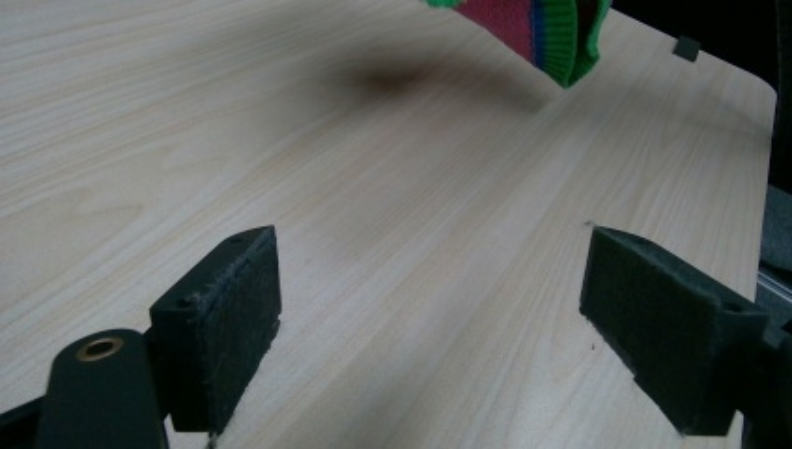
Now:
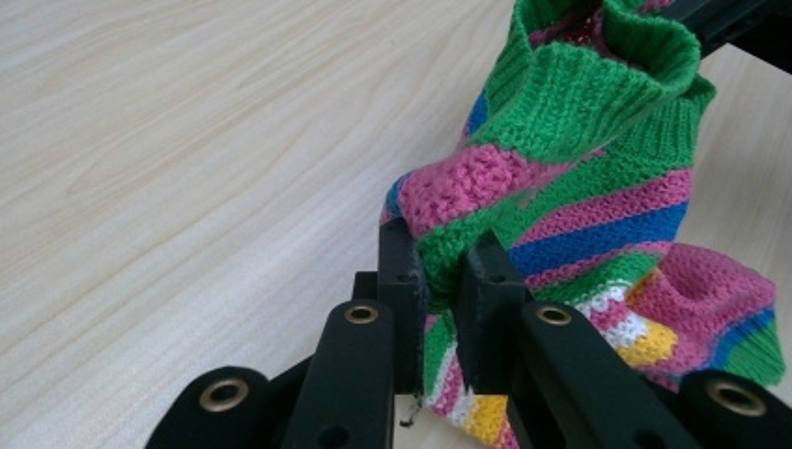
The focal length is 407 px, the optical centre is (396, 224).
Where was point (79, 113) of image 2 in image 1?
out of view
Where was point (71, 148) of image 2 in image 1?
out of view
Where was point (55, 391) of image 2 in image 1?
out of view
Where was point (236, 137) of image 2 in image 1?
out of view
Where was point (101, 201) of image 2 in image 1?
out of view
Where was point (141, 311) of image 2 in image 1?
[67, 55]
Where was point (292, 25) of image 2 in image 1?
out of view
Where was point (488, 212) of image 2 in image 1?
out of view
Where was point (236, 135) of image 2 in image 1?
out of view
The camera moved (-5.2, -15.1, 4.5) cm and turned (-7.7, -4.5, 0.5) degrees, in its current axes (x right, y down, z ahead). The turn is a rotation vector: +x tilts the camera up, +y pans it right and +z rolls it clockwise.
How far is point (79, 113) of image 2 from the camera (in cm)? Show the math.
Match in image 1: out of view, so can't triangulate
Estimated depth: about 21.1 cm
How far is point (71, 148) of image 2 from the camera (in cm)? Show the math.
Match in image 1: out of view, so can't triangulate
Estimated depth: about 19.9 cm
